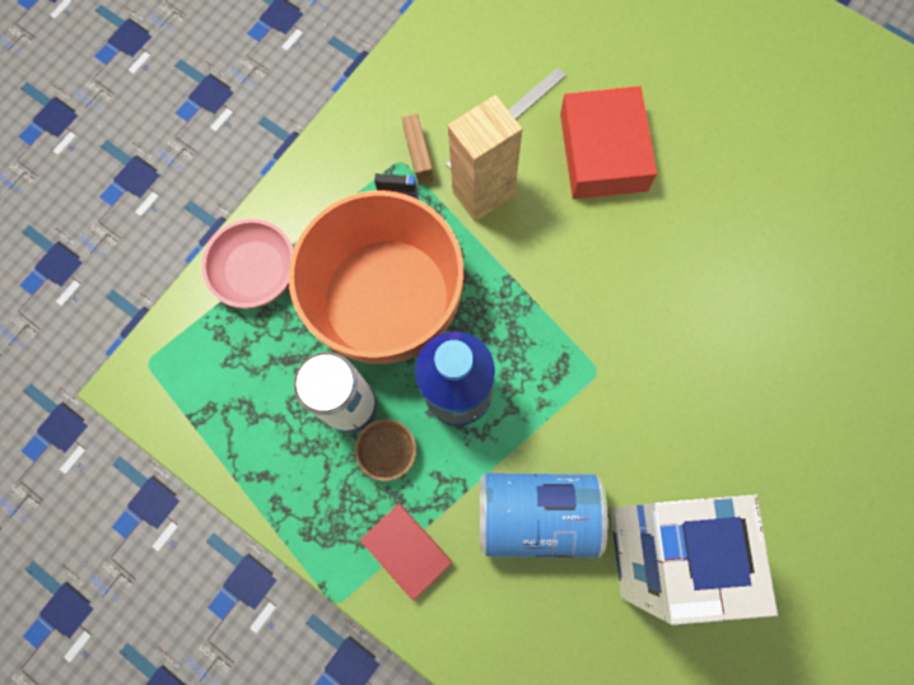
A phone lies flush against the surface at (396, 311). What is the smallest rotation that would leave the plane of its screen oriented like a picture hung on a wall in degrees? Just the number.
90

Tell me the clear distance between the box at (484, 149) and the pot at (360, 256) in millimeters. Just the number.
43

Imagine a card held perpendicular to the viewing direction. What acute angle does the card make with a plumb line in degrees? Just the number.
76

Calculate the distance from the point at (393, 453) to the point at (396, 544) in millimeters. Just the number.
85

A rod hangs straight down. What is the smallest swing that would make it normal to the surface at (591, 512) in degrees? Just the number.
3

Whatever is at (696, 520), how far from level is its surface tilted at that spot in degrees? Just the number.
0

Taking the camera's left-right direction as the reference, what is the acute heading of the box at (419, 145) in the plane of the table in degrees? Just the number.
76

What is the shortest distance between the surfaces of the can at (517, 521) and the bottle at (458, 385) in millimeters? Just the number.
52

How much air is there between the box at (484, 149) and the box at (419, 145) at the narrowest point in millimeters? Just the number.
24

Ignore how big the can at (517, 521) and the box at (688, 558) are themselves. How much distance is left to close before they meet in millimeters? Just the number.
14

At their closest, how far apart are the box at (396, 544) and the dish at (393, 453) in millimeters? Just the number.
23

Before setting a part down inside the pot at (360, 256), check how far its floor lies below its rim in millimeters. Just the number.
82

